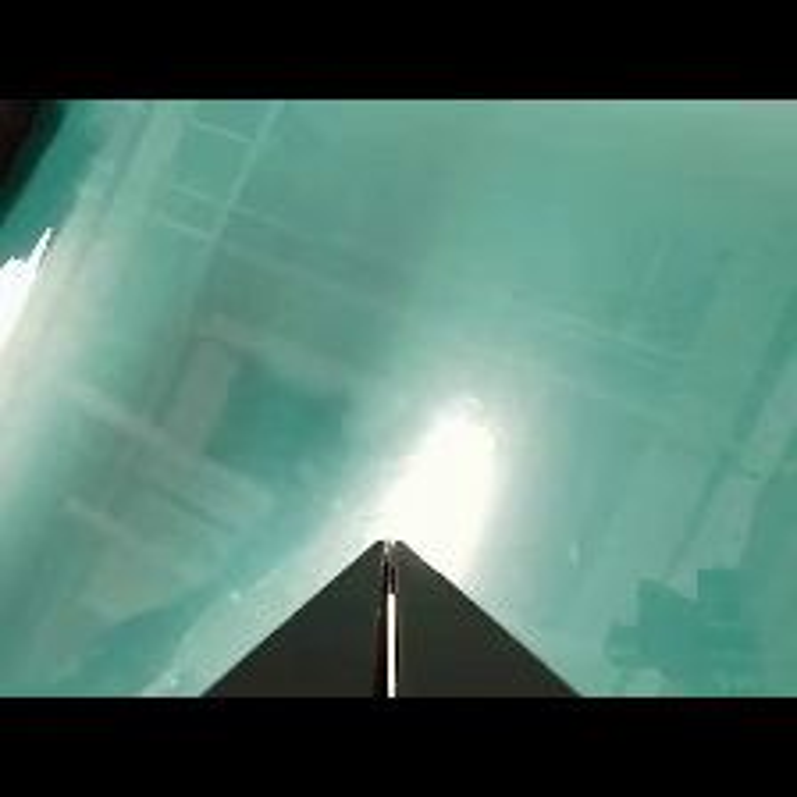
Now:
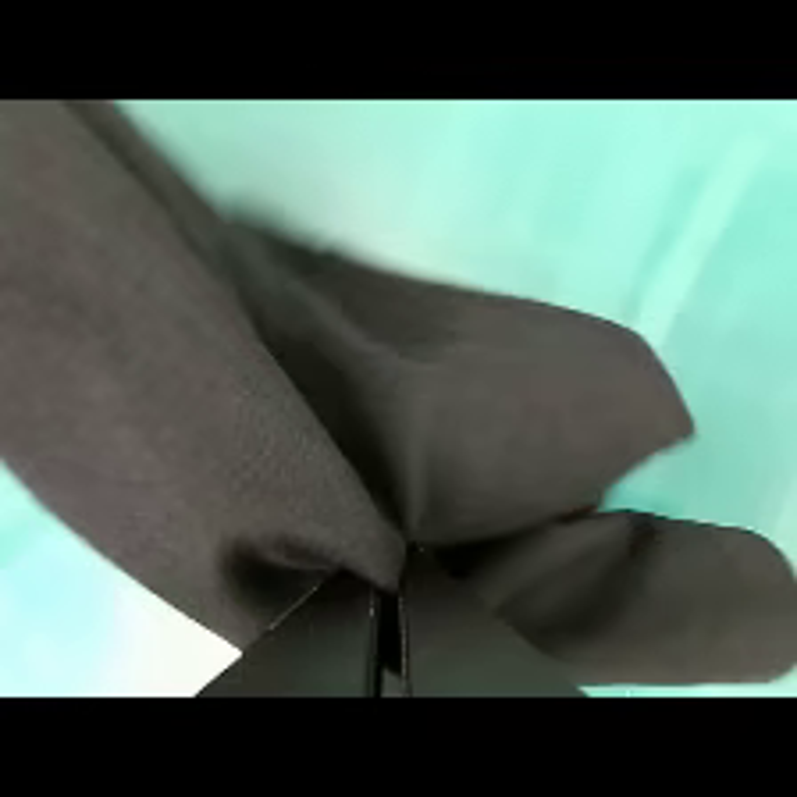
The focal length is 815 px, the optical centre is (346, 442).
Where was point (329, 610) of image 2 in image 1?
on the gripper
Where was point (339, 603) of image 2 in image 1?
on the gripper
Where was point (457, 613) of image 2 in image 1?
on the gripper
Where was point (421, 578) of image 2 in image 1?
on the gripper
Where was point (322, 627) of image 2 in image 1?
on the gripper
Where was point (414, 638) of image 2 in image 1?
on the gripper
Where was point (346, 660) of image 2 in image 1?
on the gripper
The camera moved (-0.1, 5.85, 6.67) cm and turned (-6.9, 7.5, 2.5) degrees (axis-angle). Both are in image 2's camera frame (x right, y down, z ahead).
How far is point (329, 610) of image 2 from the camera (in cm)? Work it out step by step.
In image 1: it moves with the camera, so can't triangulate
Depth ~ 13.1 cm
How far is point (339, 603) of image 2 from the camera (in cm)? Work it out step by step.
In image 1: it moves with the camera, so can't triangulate
Depth ~ 13.4 cm
